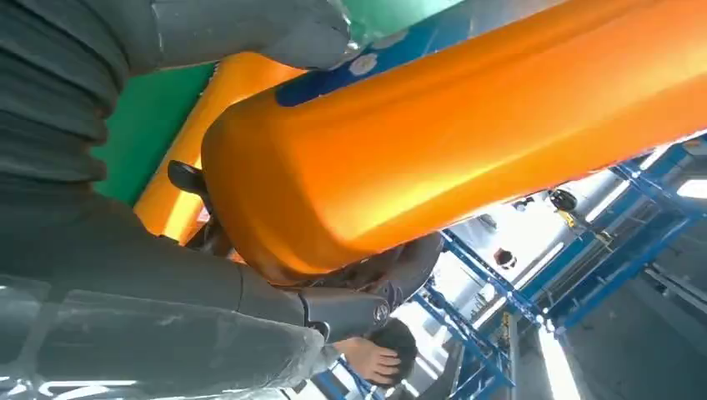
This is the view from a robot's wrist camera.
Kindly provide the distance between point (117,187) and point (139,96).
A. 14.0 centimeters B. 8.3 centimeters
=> B
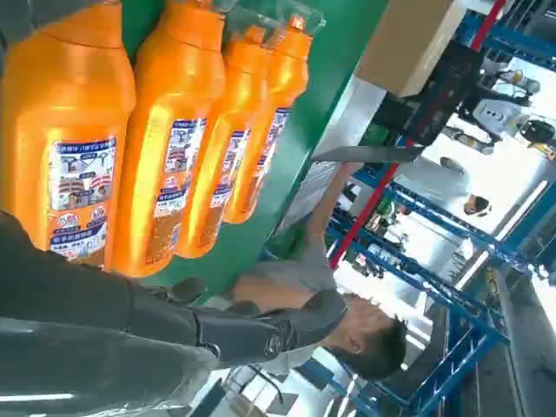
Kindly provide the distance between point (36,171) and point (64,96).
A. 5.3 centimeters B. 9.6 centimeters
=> A
